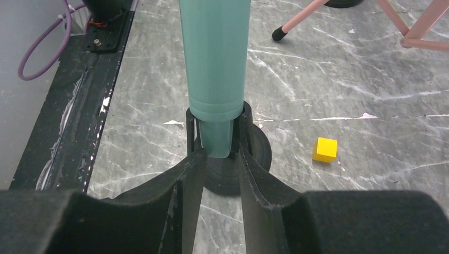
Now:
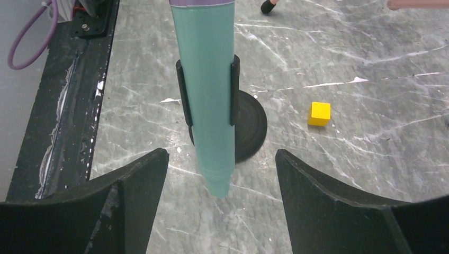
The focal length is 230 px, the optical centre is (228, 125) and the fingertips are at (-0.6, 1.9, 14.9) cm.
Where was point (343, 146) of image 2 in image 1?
[348, 186]
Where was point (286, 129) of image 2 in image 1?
[289, 162]
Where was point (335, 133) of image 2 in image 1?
[340, 171]
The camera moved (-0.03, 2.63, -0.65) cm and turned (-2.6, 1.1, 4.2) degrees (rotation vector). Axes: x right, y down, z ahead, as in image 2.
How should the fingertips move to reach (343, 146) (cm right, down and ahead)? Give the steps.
In image 1: (348, 186)
Lens distortion: small
With the camera's turn undone = (348, 186) rotated by (2.6, -1.1, -4.2) degrees = (345, 166)
Parallax in y = 166 - 146 = 20 px
Pixels from centre = 166 - 125 = 41 px
Depth = (focal length × move down - pixels from centre × move ahead) / parallax = (230 × 2.63 - 41 × (-0.65)) / 20 = (604.9 - (-26.65)) / 20 = 631.55 / 20 = 31.6 cm
Right of the camera = (x - centre x) × depth / focal length = (343 - 228) × 31.6 / 230 = 15.8 cm
Down from the camera = (y - centre y) × depth / focal length = (146 - 125) × 31.6 / 230 = 2.9 cm
From the fingertips = (right, down, depth) - fingertips = (15.8, 2.9, 31.6) - (-0.6, 1.9, 14.9) = (16.4, 1.0, 16.7) cm
Is that point where the fingertips would close? no
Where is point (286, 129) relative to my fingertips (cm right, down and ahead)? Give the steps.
In image 1: (289, 162)
Lens distortion: small
With the camera's turn undone = (289, 162) rotated by (2.6, -1.1, -4.2) degrees = (286, 147)
Parallax in y = 147 - 129 = 18 px
Pixels from centre = 147 - 125 = 22 px
Depth = (focal length × move down - pixels from centre × move ahead) / parallax = (230 × 2.63 - 22 × (-0.65)) / 18 = (604.9 - (-14.3)) / 18 = 619.2 / 18 = 34.4 cm
Right of the camera = (x - centre x) × depth / focal length = (286 - 228) × 34.4 / 230 = 8.7 cm
Down from the camera = (y - centre y) × depth / focal length = (129 - 125) × 34.4 / 230 = 0.6 cm
From the fingertips = (right, down, depth) - fingertips = (8.7, 0.6, 34.4) - (-0.6, 1.9, 14.9) = (9.3, -1.3, 19.5) cm
Is that point where the fingertips would close? no
